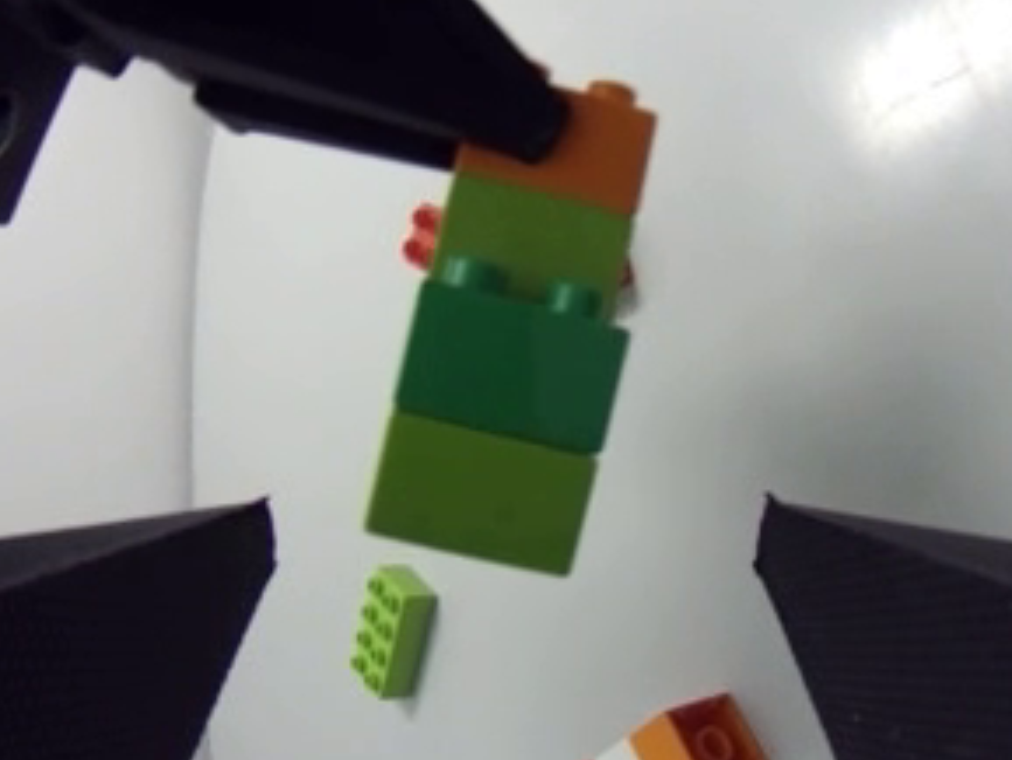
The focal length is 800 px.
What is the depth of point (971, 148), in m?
0.191
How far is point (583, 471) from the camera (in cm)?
11.3
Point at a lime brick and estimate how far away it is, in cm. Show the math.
Location: (481, 495)
Opposite edges: (380, 470), (581, 519)
Size in pixels = √((581 - 380)² + (519 - 470)²) = 207 px
Real size ≈ 3.0 cm
Distance = focal length × real size / size in pixels = 800 × 3.0 / 207 = 11.6 cm
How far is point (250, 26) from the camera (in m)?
0.113
